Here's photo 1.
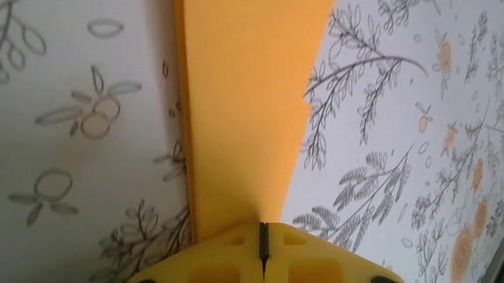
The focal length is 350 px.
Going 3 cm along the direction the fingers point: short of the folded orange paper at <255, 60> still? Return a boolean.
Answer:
False
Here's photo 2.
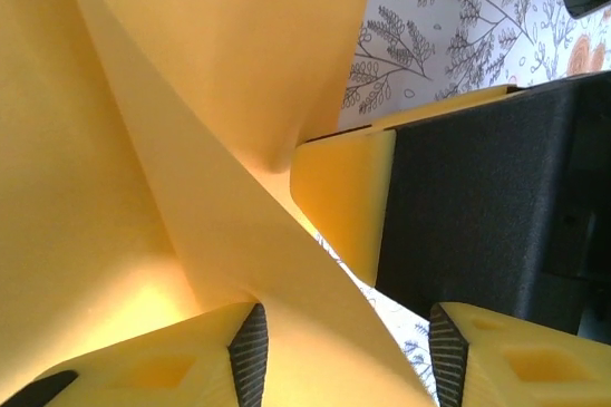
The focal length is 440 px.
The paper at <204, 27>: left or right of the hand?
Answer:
Left for the paper at <204, 27>.
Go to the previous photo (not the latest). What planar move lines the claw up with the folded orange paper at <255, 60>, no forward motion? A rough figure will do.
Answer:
Slide 0 cm to the left and 5 cm up.
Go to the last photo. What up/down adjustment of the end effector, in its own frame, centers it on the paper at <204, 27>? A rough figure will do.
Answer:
6 cm up in the tool frame.
